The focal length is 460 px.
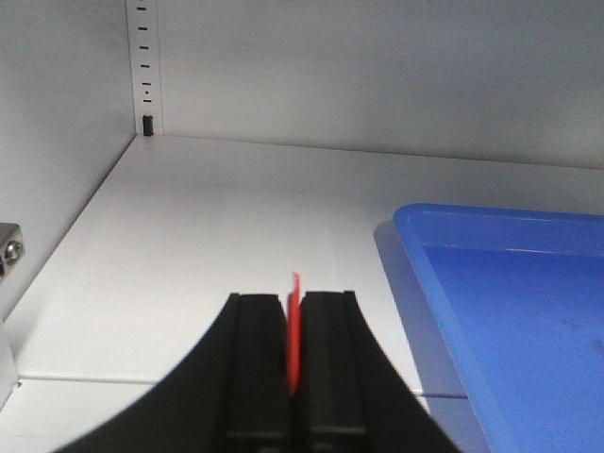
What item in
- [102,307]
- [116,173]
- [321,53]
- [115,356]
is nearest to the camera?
[115,356]

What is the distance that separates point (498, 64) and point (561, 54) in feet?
0.223

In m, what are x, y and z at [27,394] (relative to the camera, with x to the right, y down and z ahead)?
(-0.134, 0.096, 0.239)

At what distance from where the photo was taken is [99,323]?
28.5 centimetres

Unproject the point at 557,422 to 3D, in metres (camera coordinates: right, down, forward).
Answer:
(0.140, 0.114, 0.248)

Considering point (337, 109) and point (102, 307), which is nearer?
point (102, 307)

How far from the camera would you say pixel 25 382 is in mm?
245

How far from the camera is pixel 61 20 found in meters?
0.336

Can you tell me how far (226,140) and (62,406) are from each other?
36.9cm

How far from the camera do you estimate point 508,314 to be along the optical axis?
31.9 centimetres

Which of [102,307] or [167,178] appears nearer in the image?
[102,307]

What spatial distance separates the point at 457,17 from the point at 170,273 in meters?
0.397

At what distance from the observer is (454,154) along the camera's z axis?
57.5 cm

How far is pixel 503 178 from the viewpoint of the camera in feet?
1.723

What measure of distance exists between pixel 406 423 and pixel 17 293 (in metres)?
0.294

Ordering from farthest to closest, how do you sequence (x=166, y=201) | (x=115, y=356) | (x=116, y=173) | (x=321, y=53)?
(x=321, y=53)
(x=116, y=173)
(x=166, y=201)
(x=115, y=356)

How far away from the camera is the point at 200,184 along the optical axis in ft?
1.486

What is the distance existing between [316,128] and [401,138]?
0.104m

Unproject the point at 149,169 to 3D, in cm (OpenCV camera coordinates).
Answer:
(-14.3, -3.8, 46.9)

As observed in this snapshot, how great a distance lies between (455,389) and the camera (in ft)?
0.876

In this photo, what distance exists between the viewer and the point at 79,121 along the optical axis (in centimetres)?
38.1

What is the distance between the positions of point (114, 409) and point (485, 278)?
265mm

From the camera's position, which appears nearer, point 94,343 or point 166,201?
point 94,343
